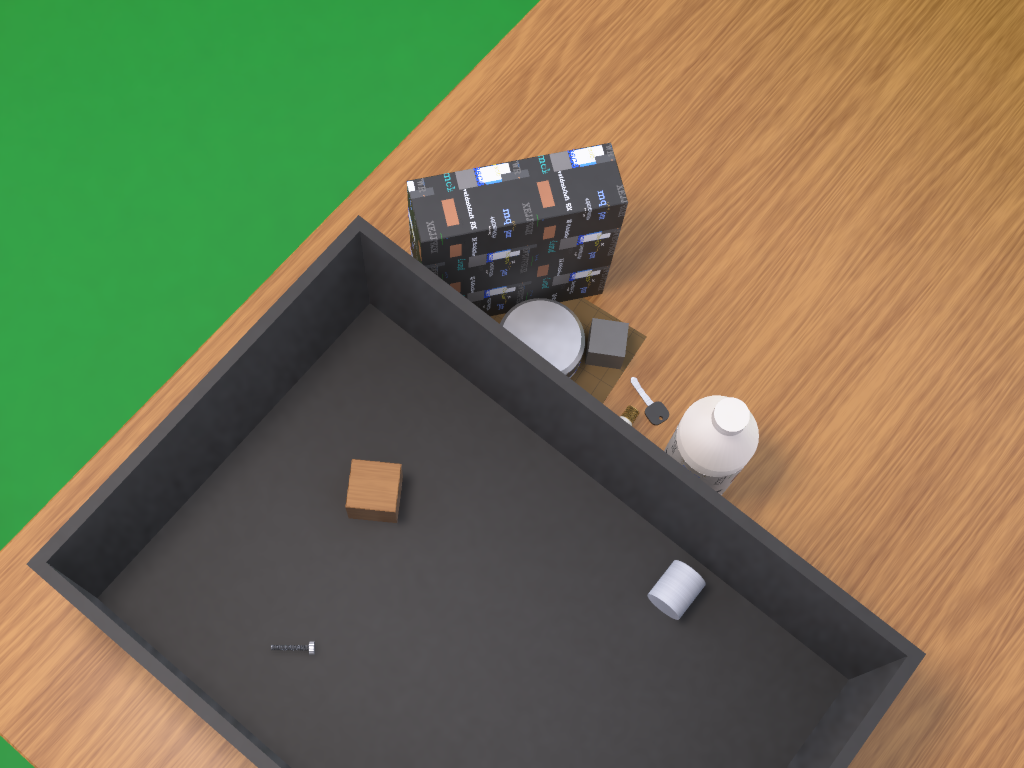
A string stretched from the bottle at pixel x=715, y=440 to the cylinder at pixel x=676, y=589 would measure 0.16 m.
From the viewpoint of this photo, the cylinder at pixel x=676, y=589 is 1.23 m away.
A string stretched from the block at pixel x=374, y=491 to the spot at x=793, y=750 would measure 0.44 m.
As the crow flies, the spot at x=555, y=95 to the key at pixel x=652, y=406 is 0.36 m.
